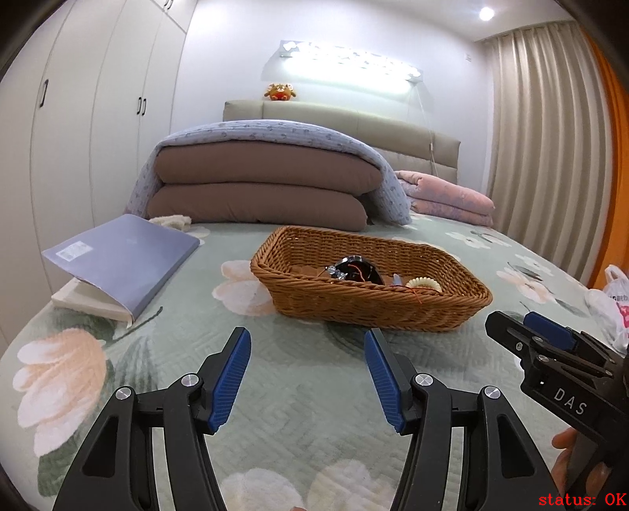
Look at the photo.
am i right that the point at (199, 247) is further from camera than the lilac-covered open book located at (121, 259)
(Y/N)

Y

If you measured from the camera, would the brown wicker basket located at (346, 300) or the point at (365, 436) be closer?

the point at (365, 436)

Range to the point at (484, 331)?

10.6 inches

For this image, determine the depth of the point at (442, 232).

32.4 inches

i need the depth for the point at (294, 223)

25.1 inches

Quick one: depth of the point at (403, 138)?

60.7 inches

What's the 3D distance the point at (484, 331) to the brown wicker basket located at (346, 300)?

8.7 inches

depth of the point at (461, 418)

2.4 inches

